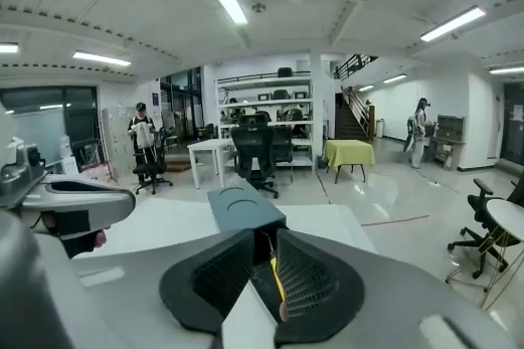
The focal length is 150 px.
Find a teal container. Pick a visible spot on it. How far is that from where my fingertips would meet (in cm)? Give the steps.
Where the fingertips would meet: at (258, 229), depth ≈ 10.7 cm
Teal container: at (243, 206), depth ≈ 38.5 cm
Forward = object depth - fingertip depth = 38.5 - 10.7 = 27.8 cm
Right of the fingertips ≈ -5.6 cm
Down from the fingertips ≈ 7.6 cm
Distance = √(forward² + right² + down²) = √(27.8² + (-5.6)² + 7.6²) = 29.4 cm
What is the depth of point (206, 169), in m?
3.41
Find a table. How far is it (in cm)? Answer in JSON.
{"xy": [167, 212], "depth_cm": 46.0}
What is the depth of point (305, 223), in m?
0.40
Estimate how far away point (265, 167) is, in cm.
186.0
